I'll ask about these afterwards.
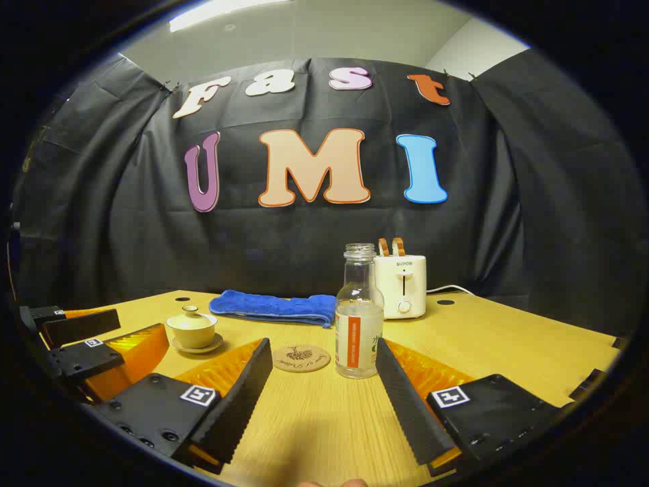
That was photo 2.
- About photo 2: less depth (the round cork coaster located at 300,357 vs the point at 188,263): The round cork coaster located at 300,357
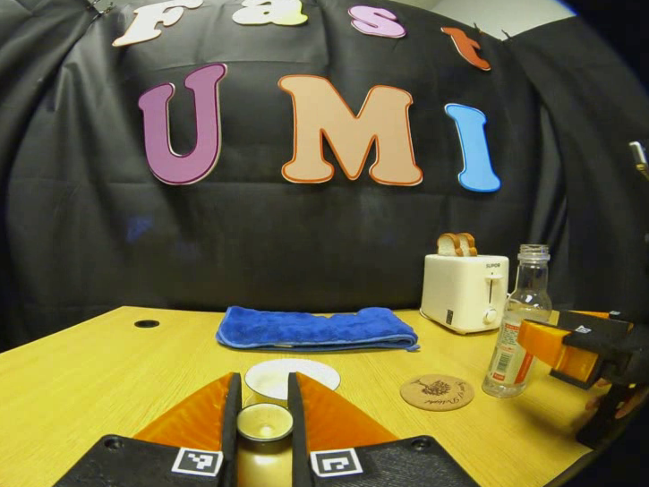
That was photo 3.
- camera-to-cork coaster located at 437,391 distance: 28 centimetres
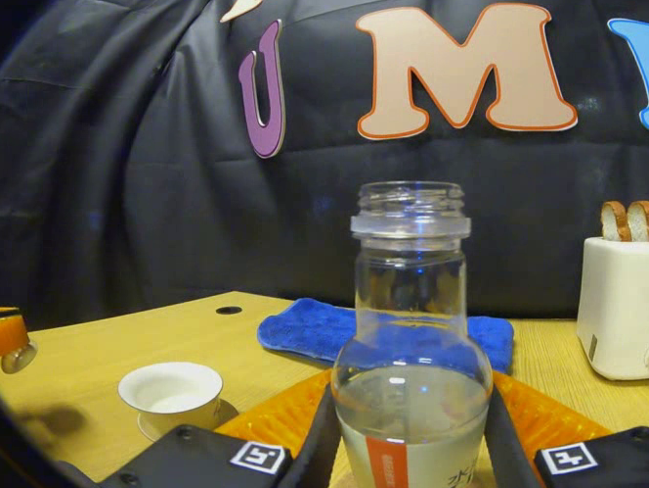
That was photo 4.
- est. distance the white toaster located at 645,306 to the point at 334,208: 53 centimetres
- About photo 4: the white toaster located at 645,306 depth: 17 centimetres
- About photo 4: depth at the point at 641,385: 17 centimetres
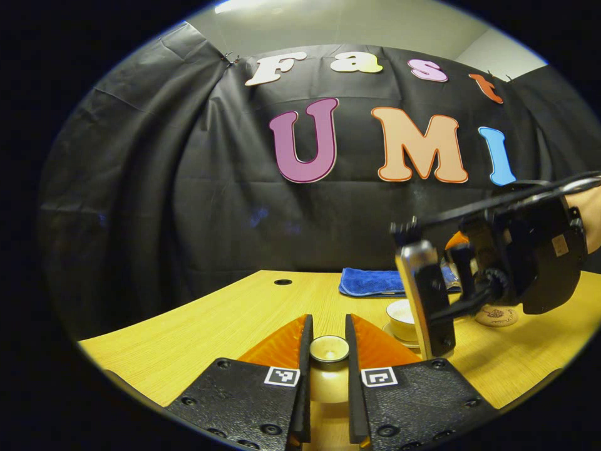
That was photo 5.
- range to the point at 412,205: 57 centimetres
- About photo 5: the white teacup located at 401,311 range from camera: 21 centimetres
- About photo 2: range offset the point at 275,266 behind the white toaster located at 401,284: 25 centimetres
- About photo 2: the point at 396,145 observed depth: 72 centimetres
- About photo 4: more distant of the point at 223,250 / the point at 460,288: The point at 223,250
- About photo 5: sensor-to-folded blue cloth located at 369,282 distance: 42 centimetres
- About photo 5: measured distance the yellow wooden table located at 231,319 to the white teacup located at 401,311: 28 centimetres
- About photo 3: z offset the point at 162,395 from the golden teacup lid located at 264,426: 14 centimetres
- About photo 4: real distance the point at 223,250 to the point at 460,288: 71 centimetres
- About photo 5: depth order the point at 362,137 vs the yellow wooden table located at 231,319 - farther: The point at 362,137
